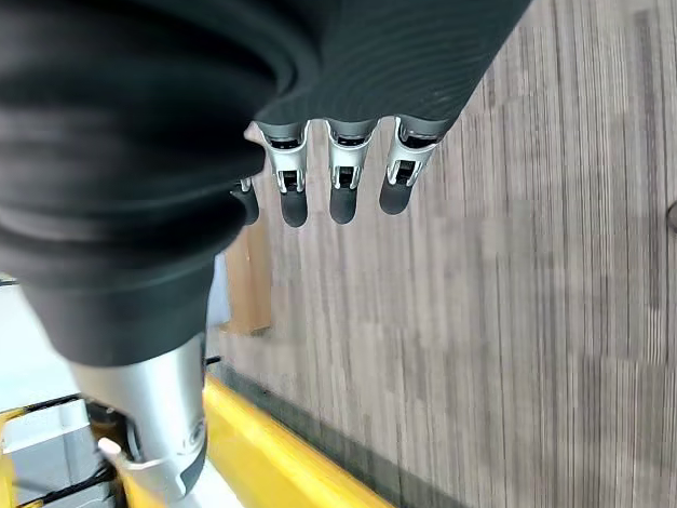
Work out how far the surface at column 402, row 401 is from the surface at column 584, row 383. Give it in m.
It's about 0.357 m.
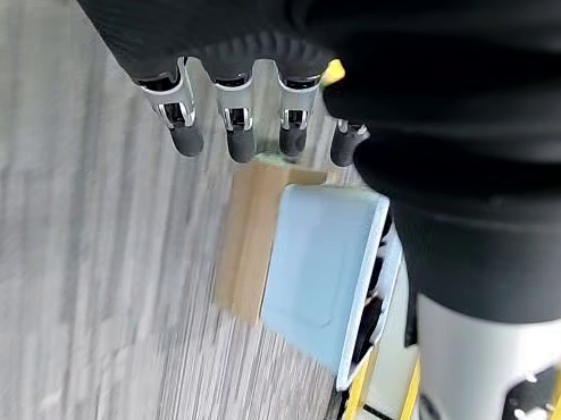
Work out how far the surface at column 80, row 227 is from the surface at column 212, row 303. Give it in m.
It's about 0.424 m.
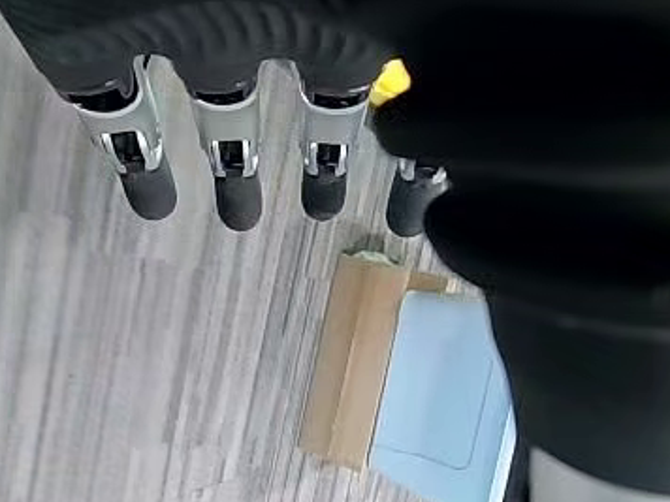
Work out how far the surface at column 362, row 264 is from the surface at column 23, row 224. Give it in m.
It's about 0.626 m.
